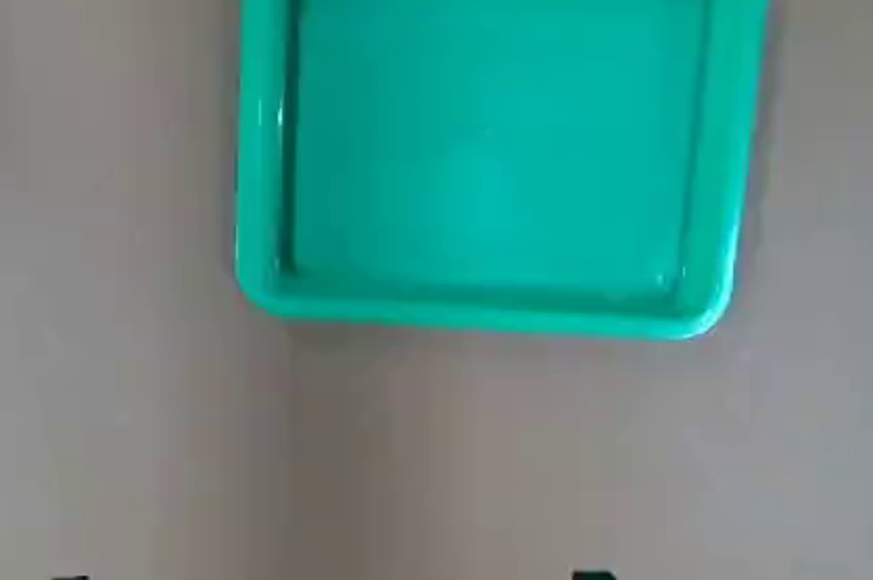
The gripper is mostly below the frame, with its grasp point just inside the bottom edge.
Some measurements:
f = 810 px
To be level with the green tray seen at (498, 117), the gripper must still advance 0.413 m.
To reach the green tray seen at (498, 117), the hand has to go right.
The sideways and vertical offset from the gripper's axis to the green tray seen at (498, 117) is 0.084 m right and 0.129 m up.
